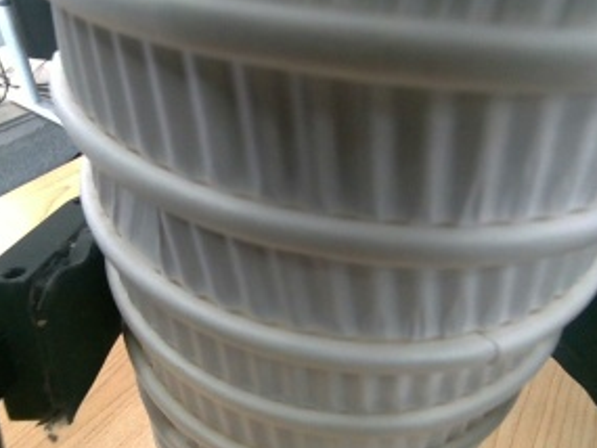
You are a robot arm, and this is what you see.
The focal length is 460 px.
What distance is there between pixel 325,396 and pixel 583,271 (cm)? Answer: Close to 3.9 cm.
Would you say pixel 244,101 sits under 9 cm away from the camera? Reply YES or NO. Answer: YES.
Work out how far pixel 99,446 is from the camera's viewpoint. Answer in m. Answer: Roughly 0.232 m from the viewpoint.
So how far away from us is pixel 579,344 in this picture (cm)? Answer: The camera is 8.3 cm from pixel 579,344.
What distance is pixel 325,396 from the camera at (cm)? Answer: I'd estimate 6.3 cm.
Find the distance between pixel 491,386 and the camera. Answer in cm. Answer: 6.7 cm or so.
